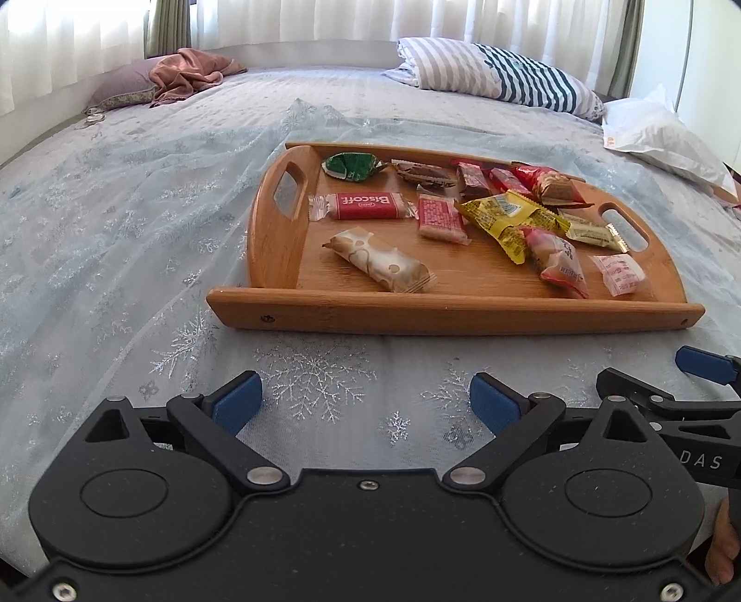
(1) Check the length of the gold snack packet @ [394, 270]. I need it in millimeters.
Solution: I'd guess 68 millimeters.
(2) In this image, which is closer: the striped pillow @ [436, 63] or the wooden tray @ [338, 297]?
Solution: I'd say the wooden tray.
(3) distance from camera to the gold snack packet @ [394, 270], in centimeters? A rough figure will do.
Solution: Somewhere near 20 centimeters.
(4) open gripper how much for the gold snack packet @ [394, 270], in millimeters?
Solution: My estimate is 23 millimeters.
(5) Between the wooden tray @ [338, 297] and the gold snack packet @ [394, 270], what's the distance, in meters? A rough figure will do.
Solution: Approximately 0.04 meters.
